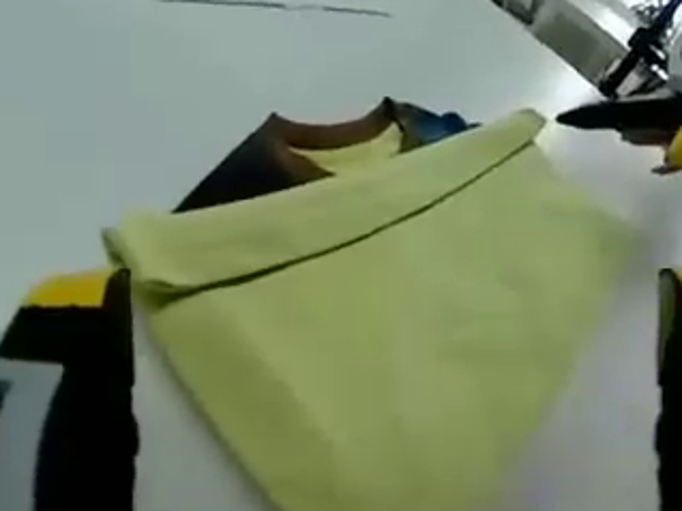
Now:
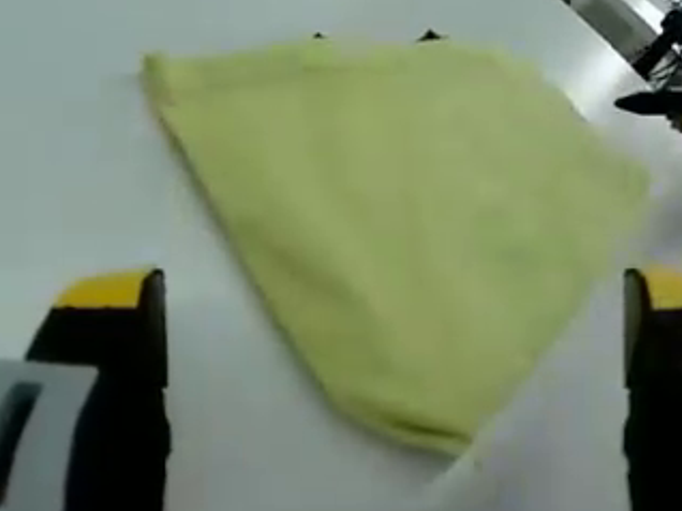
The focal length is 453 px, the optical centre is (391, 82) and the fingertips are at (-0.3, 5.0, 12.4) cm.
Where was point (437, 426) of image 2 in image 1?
out of view
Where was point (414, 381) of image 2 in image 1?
[381, 508]
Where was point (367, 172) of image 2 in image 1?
[324, 293]
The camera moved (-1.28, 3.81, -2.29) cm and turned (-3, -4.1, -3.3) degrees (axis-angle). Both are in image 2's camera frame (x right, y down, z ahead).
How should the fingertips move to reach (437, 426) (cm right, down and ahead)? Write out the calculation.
In image 1: out of view, so can't triangulate
Estimated depth: about 12.2 cm
Right of the camera: about 1.6 cm
Down from the camera: about 11.8 cm
Offset = (right, down, depth) - fingertips = (1.6, 11.8, 12.2) - (-0.3, 5.0, 12.4) = (1.9, 6.8, -0.2) cm
Is that point where the fingertips would close? no
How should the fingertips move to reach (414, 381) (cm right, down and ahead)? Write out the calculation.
In image 1: (381, 508)
Lens distortion: too large to triangulate
Estimated depth: about 14.4 cm
Right of the camera: about 0.9 cm
Down from the camera: about 11.3 cm
Offset = (right, down, depth) - fingertips = (0.9, 11.3, 14.4) - (-0.3, 5.0, 12.4) = (1.2, 6.3, 2.0) cm
Is that point where the fingertips would close? no
